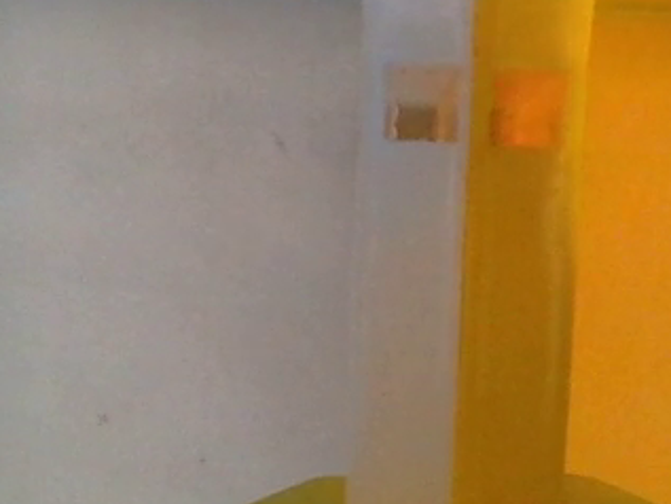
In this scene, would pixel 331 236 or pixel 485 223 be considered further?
pixel 331 236

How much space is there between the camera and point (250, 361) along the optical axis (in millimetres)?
157

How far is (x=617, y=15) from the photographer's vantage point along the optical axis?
0.14m

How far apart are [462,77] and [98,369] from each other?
0.11m

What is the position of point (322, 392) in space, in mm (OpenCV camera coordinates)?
(-2, 26, 157)

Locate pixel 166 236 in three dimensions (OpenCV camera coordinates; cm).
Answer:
(-3.1, -0.3, 15.6)

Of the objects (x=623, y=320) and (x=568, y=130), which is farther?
(x=623, y=320)

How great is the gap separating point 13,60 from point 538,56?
4.53 inches

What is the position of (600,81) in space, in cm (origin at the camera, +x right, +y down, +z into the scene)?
(4.7, -3.0, 14.1)

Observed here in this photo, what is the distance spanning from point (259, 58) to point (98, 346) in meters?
0.06

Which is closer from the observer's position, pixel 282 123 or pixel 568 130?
pixel 568 130

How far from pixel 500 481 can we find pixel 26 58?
12.2 cm

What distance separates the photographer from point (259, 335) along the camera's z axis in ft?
0.51

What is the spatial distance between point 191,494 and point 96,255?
4.8 cm

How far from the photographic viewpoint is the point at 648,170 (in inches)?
5.58

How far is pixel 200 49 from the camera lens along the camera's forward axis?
15.2cm

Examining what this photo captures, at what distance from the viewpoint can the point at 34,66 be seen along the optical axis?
15.5 centimetres

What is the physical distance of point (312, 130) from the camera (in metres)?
0.15

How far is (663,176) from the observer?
14.2cm

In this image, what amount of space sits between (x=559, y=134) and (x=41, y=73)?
0.11 metres

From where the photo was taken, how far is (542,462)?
0.07 metres
